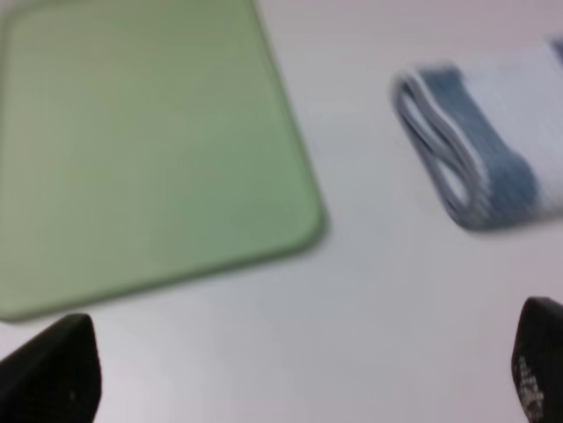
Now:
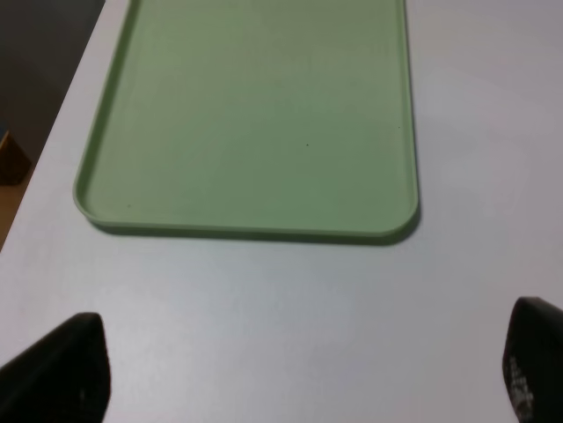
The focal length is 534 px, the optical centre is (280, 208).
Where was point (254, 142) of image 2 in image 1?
[146, 193]
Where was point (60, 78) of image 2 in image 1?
out of view
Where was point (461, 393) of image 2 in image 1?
[404, 376]
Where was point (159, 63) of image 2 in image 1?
[24, 137]
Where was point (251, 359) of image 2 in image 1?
[201, 411]
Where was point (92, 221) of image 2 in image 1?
out of view
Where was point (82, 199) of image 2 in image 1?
out of view
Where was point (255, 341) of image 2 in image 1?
[201, 392]
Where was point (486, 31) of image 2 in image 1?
[335, 32]
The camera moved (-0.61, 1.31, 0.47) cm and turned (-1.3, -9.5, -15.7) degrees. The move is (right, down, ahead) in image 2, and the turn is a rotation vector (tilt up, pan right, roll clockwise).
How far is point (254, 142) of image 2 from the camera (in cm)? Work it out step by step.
In image 1: (146, 193)
Lens distortion: small
With the camera's turn undone = (146, 193) rotated by (1.3, 9.5, 15.7) degrees = (246, 159)
Disparity in y = 159 − 142 = 17 px
Pixels from centre = 159 − 208 = -49 px
Depth = (focal length × move down − pixels from centre × move ahead) / disparity = (534 × 1.31 − (-49) × 0.47) / 17 = (699.54 − (-23.03)) / 17 = 722.57 / 17 = 42.5 cm
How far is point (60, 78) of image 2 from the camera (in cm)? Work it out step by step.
In image 1: out of view, so can't triangulate
Depth by eye ≈ 89.4 cm
